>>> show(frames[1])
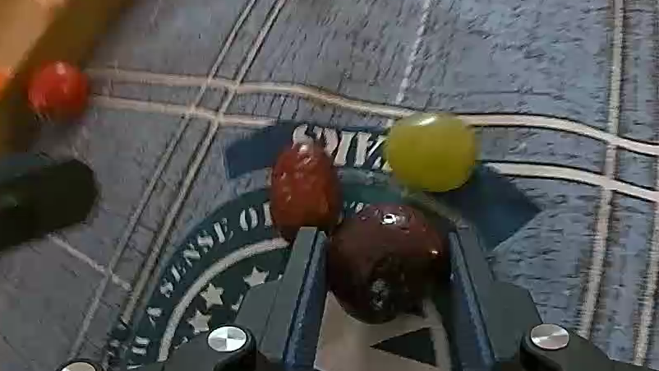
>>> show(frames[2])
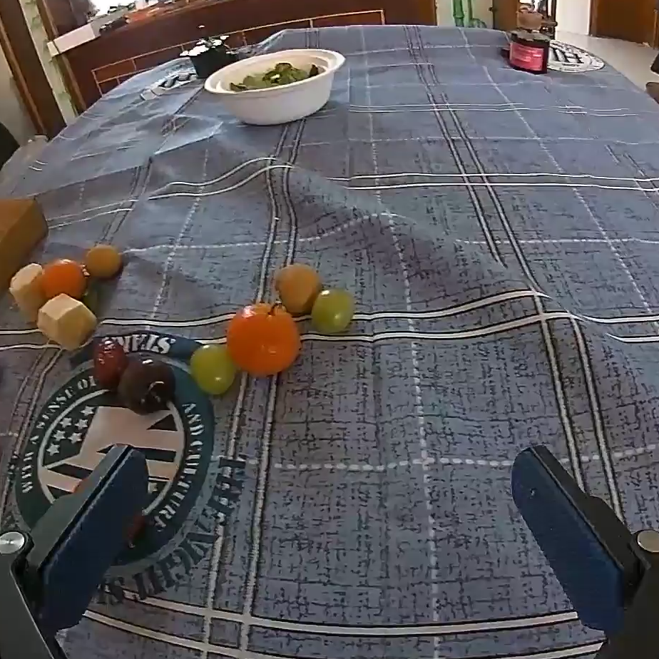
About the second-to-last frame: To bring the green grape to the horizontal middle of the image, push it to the left.
